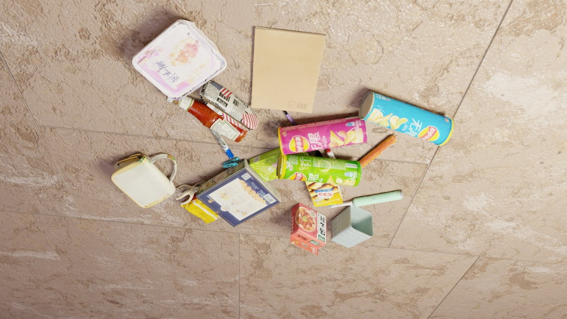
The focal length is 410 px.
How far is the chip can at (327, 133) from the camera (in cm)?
99.4
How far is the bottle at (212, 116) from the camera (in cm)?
98.8
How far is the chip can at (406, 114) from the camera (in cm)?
94.9
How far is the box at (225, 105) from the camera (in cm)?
96.6
